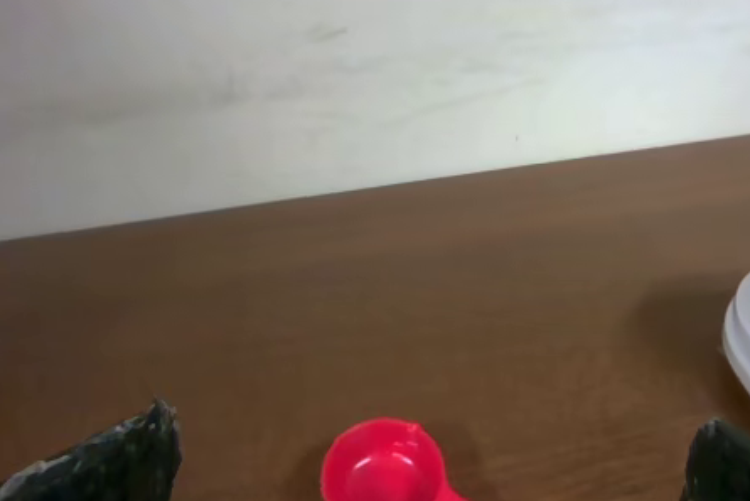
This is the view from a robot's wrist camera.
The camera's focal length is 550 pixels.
Is the red scoop @ <386, 493> rightward of where the gripper currently is?
=> No.
Determine the axial distance between the fingertips and the red scoop @ <386, 493>.
=> 12.1 cm.
How far above or below the gripper's pointing line is the red scoop @ <386, 493> in the wrist camera image?
=> Down: 15.5 cm.
